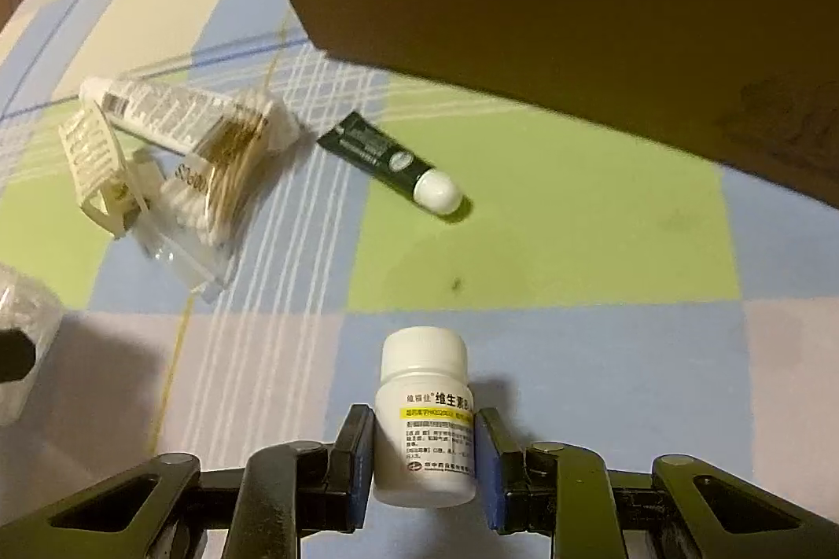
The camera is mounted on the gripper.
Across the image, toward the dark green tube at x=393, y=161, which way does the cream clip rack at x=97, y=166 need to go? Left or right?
Right.
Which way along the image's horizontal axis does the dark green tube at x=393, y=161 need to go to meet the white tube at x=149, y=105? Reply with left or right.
Left.
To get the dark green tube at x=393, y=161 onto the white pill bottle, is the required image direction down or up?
Down.
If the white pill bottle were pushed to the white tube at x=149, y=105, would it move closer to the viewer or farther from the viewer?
Farther.
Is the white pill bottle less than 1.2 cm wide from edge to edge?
No.
